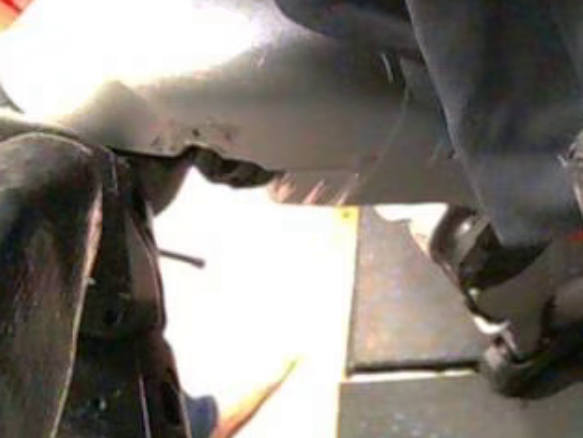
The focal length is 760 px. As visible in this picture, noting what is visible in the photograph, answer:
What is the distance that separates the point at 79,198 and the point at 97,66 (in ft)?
0.69

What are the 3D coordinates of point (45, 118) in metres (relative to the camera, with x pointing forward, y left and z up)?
(0.276, 0.089, 0.037)

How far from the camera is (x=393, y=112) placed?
0.994 ft

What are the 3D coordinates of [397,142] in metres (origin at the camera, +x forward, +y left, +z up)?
(0.315, -0.045, 0.032)

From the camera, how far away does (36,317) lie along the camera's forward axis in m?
0.07

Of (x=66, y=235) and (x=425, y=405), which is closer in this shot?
(x=66, y=235)

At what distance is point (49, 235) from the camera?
7.6 cm

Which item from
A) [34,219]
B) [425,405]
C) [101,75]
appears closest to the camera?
[34,219]

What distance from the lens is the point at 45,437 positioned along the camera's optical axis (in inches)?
3.14

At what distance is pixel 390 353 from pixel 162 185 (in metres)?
0.66

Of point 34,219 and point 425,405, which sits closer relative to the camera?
point 34,219

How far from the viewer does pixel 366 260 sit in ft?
3.16

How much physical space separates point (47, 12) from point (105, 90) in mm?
44

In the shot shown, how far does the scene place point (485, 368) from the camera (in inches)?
32.80

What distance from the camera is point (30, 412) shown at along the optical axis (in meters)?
0.07

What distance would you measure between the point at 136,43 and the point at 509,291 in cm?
50.2

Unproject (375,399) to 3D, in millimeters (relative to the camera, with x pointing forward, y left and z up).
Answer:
(922, -101, -216)

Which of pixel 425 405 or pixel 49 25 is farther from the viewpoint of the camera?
pixel 425 405

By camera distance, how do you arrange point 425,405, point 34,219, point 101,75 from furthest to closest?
point 425,405
point 101,75
point 34,219

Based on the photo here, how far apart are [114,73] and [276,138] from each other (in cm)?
6.8

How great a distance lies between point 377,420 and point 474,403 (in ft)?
0.39

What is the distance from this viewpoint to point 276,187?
1.100ft

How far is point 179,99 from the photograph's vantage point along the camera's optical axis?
0.28m
